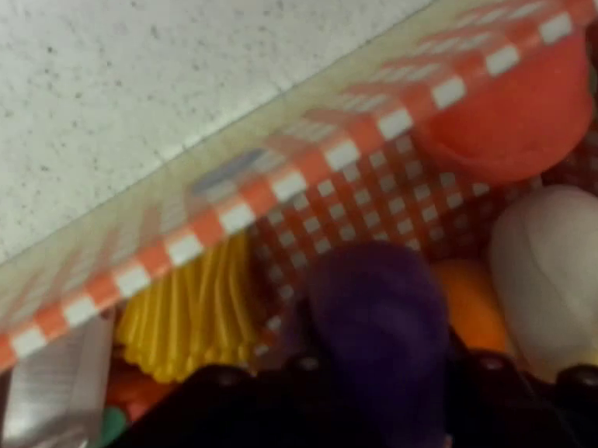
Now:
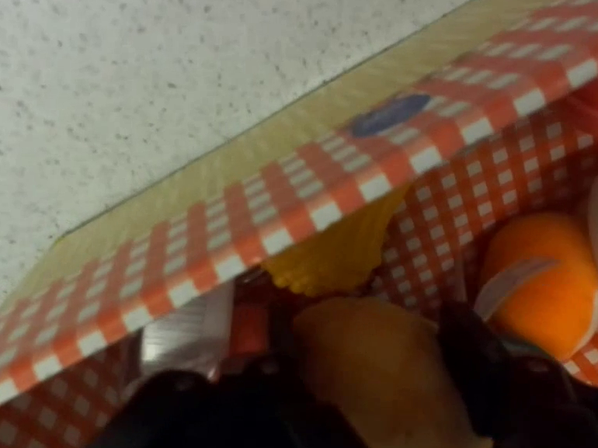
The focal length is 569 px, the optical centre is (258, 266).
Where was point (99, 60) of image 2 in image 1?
out of view
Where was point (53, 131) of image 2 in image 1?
out of view
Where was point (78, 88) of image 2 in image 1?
out of view
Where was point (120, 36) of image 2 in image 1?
out of view
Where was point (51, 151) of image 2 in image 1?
out of view
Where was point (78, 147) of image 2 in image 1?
out of view
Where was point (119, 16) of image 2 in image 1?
out of view
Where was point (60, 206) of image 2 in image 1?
out of view
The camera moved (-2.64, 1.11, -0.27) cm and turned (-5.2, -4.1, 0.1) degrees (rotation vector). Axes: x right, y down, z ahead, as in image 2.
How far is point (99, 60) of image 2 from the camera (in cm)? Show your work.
Same point in image 1: out of view, so can't triangulate
Estimated depth: about 17.3 cm
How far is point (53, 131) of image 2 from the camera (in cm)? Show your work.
Same point in image 1: out of view, so can't triangulate
Estimated depth: about 18.1 cm
